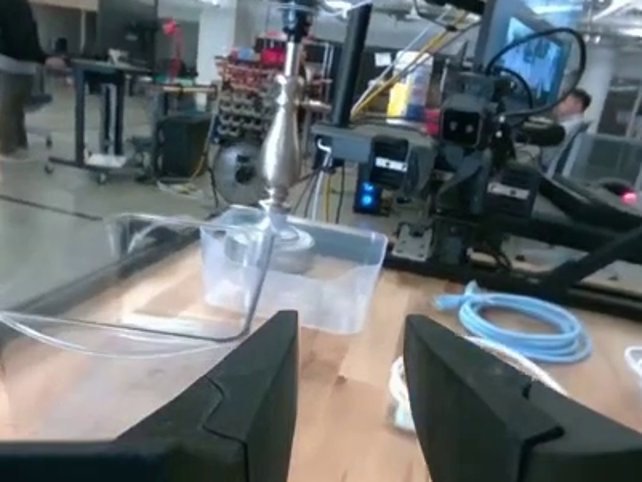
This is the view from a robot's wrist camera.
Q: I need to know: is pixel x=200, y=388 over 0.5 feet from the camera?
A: No.
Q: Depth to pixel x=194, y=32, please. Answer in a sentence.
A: From the look of it, pixel x=194, y=32 is 12.7 feet from the camera.
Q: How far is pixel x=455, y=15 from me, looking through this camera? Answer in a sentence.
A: Pixel x=455, y=15 sits 3.4 feet from the camera.
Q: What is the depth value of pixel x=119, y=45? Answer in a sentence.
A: Pixel x=119, y=45 has a depth from the camera of 11.1 feet.
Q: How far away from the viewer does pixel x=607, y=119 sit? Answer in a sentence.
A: In camera coordinates, pixel x=607, y=119 has a depth of 12.0 feet.
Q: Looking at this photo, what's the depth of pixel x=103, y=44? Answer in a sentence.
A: From the viewpoint of this photo, pixel x=103, y=44 is 10.8 feet away.
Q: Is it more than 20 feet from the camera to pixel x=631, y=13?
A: No.
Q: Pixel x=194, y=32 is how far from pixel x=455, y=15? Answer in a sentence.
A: Measured in 3D, the distance from pixel x=455, y=15 to pixel x=194, y=32 is 10.8 feet.
